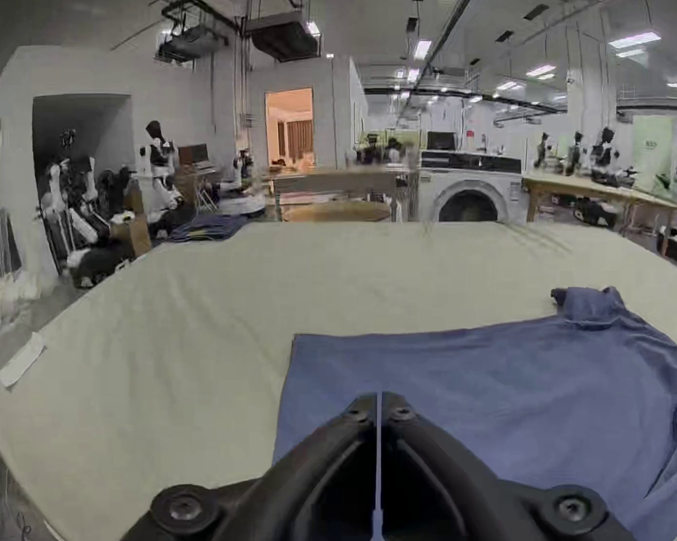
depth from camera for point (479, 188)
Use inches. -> 50.7 inches
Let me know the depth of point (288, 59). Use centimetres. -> 501.5 centimetres
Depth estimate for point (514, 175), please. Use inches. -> 48.2 inches
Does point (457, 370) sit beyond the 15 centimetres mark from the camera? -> yes
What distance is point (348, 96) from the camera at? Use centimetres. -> 538.0 centimetres
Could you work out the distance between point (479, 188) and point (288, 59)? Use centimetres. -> 601.0 centimetres
